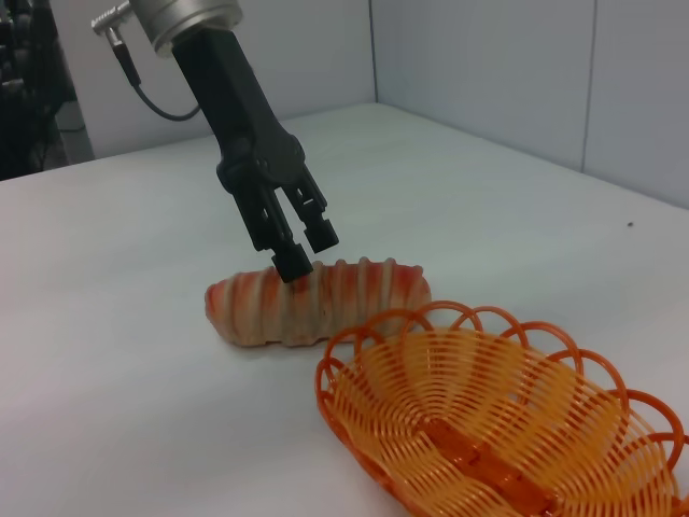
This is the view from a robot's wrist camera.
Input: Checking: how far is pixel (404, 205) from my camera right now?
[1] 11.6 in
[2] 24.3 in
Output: 2
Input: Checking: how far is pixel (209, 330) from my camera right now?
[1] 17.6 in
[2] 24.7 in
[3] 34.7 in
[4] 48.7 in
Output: 1
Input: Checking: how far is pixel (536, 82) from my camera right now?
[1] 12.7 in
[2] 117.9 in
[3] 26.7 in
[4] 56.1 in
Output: 3
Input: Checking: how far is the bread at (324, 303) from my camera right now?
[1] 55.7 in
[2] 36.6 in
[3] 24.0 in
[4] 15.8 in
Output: 4
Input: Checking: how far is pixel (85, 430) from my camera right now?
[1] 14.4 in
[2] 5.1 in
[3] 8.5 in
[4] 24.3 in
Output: 1
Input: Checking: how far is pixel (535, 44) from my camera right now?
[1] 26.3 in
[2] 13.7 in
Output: 1
